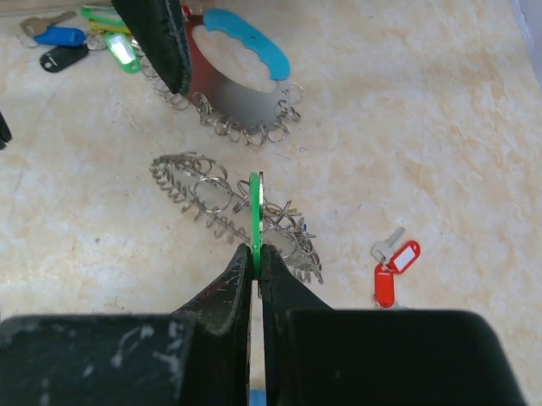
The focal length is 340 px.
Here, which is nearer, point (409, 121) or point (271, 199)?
point (271, 199)

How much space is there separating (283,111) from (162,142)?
13.6 cm

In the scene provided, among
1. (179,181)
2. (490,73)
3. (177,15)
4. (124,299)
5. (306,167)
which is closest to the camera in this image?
(177,15)

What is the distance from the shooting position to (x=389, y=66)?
434 mm

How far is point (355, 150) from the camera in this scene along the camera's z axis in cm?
39.8

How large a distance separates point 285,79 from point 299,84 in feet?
0.057

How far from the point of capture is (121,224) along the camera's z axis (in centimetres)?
32.0

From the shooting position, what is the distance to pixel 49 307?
0.293 m

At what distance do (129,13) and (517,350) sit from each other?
0.506m

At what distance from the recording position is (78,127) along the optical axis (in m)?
0.329

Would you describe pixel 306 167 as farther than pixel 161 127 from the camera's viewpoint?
Yes

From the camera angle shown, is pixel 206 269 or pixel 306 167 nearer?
pixel 206 269

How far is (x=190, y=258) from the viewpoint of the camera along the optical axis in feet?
1.080

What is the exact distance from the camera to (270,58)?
39.1 cm

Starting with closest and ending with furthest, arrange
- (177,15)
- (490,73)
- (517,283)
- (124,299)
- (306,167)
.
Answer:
(177,15)
(124,299)
(306,167)
(517,283)
(490,73)

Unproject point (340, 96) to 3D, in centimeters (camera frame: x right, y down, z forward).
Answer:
(8.4, -12.8, 40.7)

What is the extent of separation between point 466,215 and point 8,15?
550 millimetres

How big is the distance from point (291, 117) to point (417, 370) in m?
0.367

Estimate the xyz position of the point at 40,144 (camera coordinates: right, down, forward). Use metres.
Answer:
(-0.220, -0.056, 0.317)

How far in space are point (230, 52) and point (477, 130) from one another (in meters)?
0.338

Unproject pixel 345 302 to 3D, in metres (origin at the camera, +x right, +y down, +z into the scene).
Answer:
(0.079, 0.106, 0.358)

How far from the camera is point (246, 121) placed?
1.210 feet

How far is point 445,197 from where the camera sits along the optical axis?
0.416 metres
